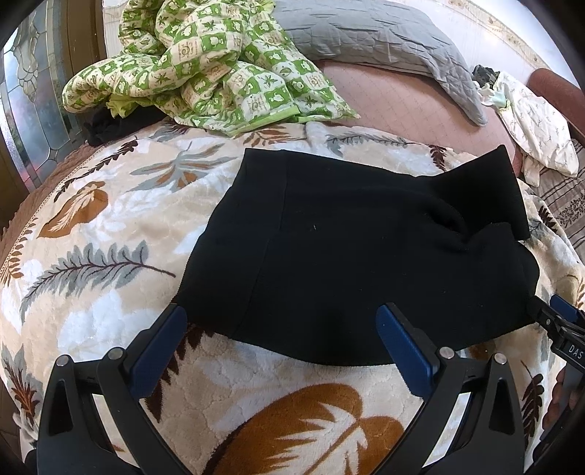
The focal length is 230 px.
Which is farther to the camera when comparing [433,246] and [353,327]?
[433,246]

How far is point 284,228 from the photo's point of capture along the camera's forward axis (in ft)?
0.631

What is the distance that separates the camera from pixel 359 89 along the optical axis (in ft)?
1.352

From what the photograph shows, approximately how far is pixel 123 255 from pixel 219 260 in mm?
113

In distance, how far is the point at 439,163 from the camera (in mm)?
351

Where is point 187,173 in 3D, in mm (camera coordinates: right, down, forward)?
(-126, -88, 277)

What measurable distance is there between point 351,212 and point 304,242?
2.35 inches

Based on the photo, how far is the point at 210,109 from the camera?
1.235ft

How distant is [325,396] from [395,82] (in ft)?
1.929

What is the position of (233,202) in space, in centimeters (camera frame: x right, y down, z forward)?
(-4.9, -3.7, 22.6)

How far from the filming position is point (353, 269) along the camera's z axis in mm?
166

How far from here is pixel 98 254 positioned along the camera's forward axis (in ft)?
0.600

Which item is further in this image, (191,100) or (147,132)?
(147,132)

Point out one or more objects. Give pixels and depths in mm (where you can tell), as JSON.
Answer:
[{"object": "green checked quilt", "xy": [204, 62], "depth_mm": 272}, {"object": "grey quilted pillow", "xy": [384, 40]}, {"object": "leaf-patterned blanket", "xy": [109, 263], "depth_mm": 178}]

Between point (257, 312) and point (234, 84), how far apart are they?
37.7 centimetres

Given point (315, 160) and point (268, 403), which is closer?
point (268, 403)

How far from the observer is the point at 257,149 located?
29.4 cm

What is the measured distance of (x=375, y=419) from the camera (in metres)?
0.108
